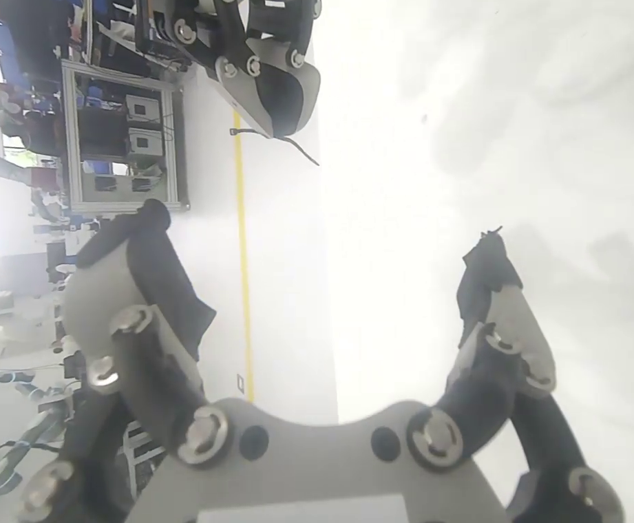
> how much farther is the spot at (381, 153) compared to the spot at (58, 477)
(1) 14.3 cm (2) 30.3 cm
(2) 30.3 cm
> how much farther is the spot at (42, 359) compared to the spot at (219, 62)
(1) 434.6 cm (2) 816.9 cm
(1) 434.6 cm
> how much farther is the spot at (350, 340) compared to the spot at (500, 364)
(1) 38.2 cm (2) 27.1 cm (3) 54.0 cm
(1) 38.2 cm
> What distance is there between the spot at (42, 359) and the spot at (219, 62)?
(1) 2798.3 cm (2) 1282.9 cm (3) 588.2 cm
(3) 588.2 cm
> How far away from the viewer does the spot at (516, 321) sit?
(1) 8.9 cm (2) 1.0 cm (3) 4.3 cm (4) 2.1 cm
(1) 8.9 cm
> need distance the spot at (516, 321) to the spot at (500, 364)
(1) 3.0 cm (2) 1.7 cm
(2) 1.7 cm
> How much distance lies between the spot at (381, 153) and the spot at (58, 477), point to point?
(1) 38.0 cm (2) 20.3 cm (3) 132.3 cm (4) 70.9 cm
(1) 38.0 cm
